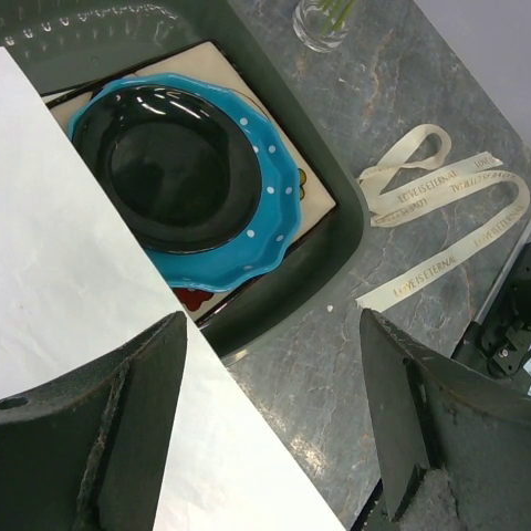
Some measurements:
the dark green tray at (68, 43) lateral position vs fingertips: Left: 19.0 centimeters.
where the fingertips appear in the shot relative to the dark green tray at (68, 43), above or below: Below.
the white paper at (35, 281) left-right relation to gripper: Left.
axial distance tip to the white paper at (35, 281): 9.5 centimeters.
